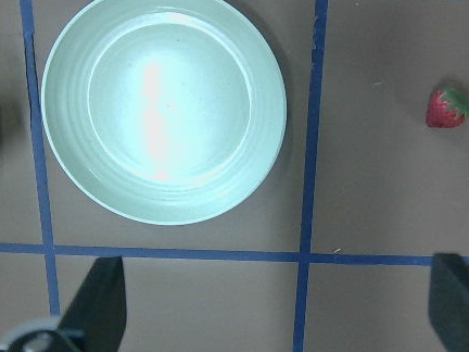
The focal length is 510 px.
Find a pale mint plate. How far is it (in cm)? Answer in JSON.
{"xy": [164, 99], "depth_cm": 42.2}
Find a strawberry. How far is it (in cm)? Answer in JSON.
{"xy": [450, 108], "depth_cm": 39.4}
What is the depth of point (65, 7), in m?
0.410
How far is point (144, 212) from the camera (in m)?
0.435
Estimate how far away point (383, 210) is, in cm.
45.1
